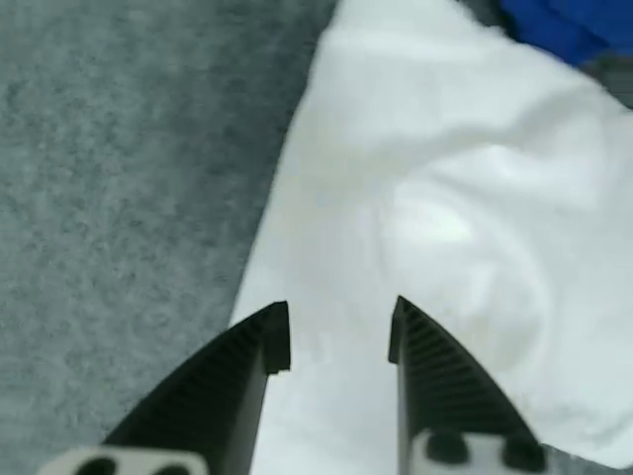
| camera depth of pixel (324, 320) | 192 mm |
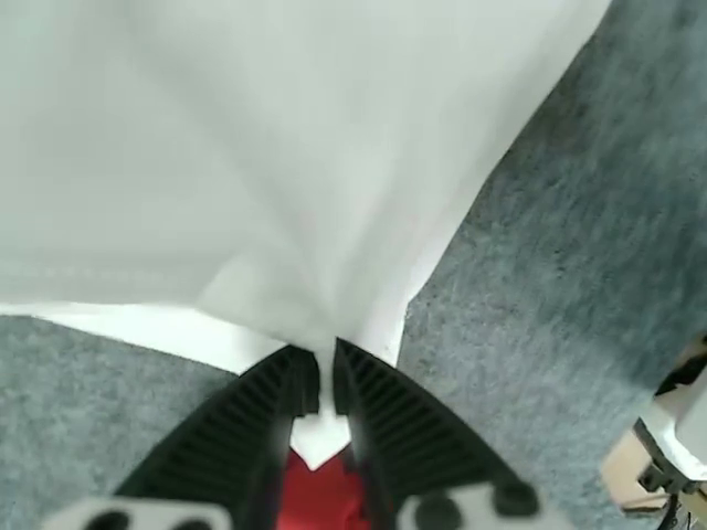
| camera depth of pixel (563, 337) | 190 mm |
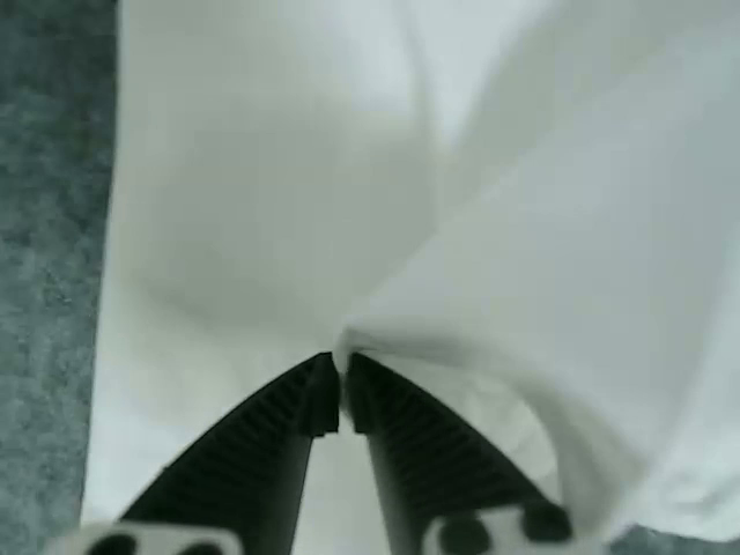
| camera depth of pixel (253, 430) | 110 mm |
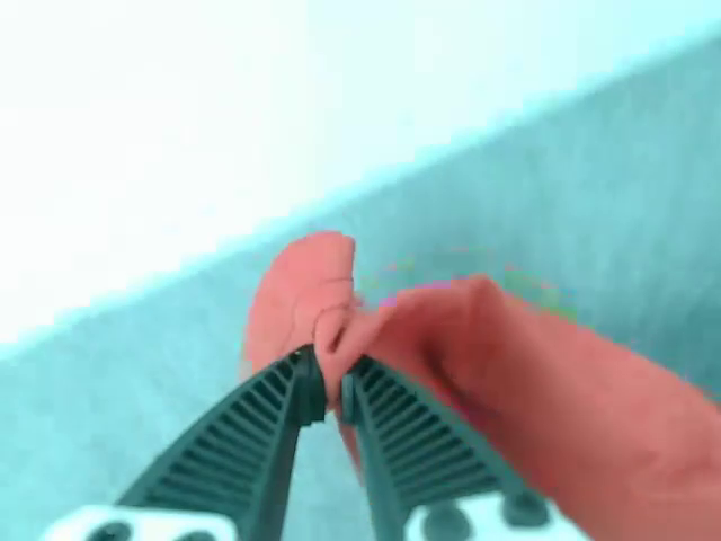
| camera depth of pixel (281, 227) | 357 mm |
